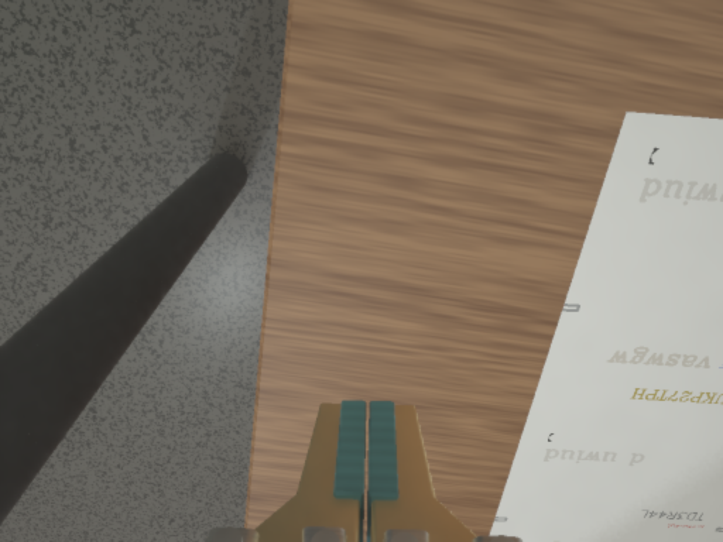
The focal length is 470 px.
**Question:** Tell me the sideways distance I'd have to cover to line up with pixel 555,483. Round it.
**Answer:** right: 10 cm

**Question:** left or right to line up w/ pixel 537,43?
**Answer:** right

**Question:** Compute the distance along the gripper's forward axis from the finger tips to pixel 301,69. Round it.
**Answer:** 10 cm

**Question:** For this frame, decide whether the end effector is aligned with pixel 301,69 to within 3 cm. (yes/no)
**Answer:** no

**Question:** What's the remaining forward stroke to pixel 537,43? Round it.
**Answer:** 10 cm

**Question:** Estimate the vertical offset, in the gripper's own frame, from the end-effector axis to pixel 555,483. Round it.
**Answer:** down: 14 cm

